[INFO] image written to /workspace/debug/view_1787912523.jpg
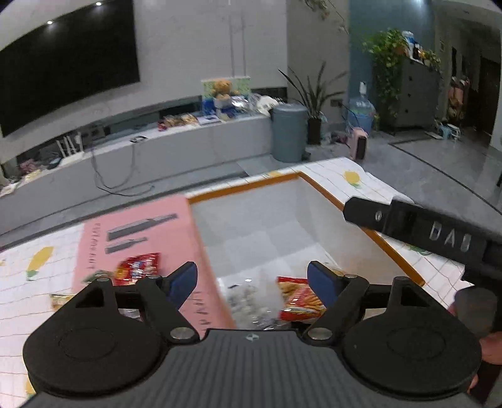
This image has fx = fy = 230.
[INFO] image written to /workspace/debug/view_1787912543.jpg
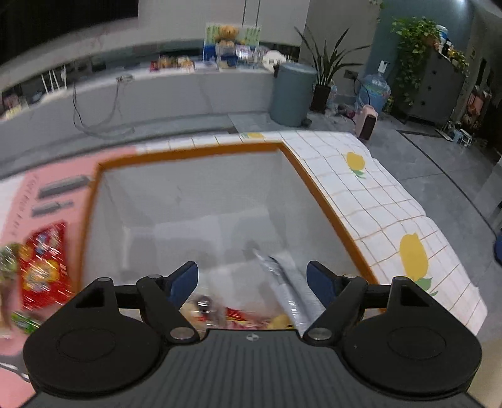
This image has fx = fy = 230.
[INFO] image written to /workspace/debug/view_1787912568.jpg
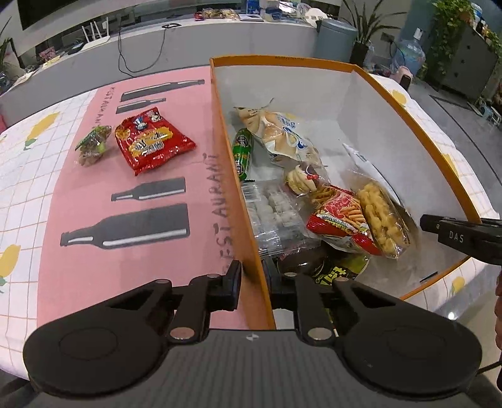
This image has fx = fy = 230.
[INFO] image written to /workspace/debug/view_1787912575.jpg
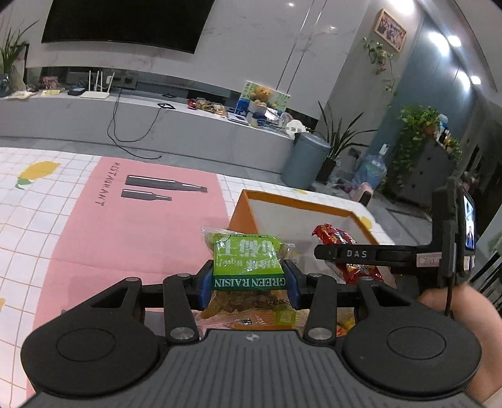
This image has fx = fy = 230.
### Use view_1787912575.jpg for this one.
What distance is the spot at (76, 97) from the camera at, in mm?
1038

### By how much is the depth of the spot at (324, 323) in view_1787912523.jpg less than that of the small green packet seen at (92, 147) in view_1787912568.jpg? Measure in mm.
195

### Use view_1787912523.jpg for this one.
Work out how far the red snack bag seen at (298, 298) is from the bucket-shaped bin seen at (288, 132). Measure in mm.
1381

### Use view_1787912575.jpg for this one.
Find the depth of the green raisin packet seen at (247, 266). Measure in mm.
127

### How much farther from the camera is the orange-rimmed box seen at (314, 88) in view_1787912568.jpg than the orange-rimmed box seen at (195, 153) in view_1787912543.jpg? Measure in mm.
56

